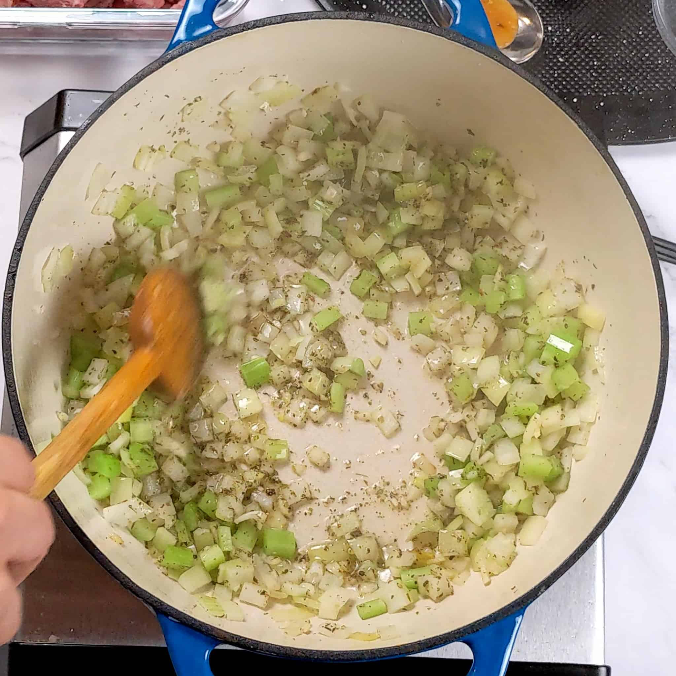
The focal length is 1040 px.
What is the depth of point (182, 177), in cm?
48.8
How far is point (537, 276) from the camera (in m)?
0.499
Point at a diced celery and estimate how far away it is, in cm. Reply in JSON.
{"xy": [560, 349], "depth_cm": 47.3}
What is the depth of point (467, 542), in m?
0.472
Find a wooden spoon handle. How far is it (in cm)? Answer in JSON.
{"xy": [94, 420], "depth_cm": 40.3}
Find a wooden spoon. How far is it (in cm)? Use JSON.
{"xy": [144, 367], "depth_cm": 44.1}
